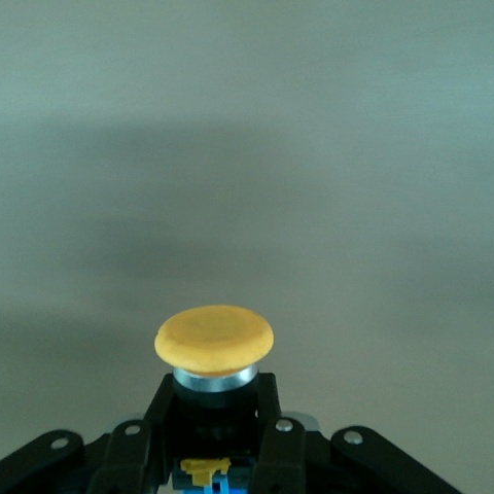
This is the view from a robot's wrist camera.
I'm about to grab the small orange-capped push-button. How wide is it? A rough figure will do.
Answer: Around 41 millimetres
